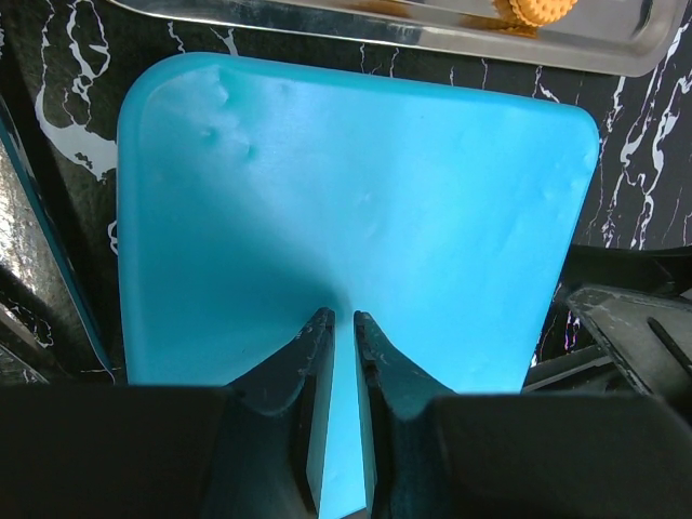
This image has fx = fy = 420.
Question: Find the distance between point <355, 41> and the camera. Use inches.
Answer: ~7.3 in

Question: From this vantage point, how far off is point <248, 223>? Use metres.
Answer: ~0.128 m

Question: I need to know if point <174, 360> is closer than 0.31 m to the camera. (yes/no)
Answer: yes

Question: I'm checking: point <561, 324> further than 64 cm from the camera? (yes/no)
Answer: no

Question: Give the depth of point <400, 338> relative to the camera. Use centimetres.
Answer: ~16.9 cm

